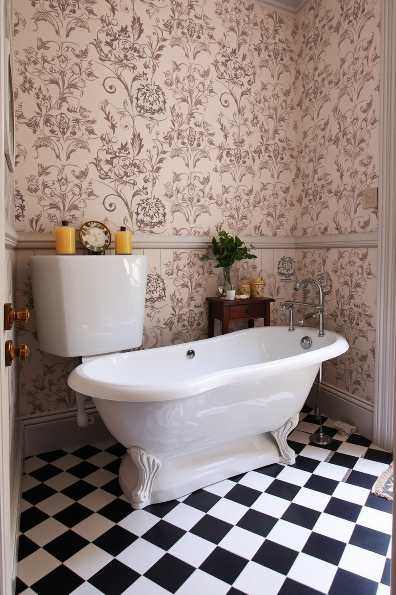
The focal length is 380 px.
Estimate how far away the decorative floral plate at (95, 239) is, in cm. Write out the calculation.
Endpoints: (95, 221), (95, 253)
Physical size ~ 17.1 cm
Size in pixels = 253 - 221 = 32 px
Distance from the camera = focal length * physical size / size in pixels = 380 * 17.1 / 32 = 203.1 cm
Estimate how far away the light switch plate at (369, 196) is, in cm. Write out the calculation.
Endpoints: (370, 188), (370, 208)
Physical size ~ 10.9 cm
Size in pixels = 208 - 188 = 20 px
Distance from the camera = focal length * physical size / size in pixels = 380 * 10.9 / 20 = 207.1 cm
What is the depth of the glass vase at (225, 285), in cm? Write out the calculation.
Endpoints: (223, 267), (227, 299)
Physical size ~ 20.1 cm
Size in pixels = sqrt((227 - 223)**2 + (299 - 267)**2) = 32 px
Distance from the camera = focal length * physical size / size in pixels = 380 * 20.1 / 32 = 238.7 cm
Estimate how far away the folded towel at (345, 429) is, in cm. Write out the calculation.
Endpoints: (333, 423), (355, 432)
Physical size ~ 13.8 cm
Size in pixels = sqrt((355 - 333)**2 + (432 - 423)**2) = 24 px
Distance from the camera = focal length * physical size / size in pixels = 380 * 13.8 / 24 = 218.5 cm
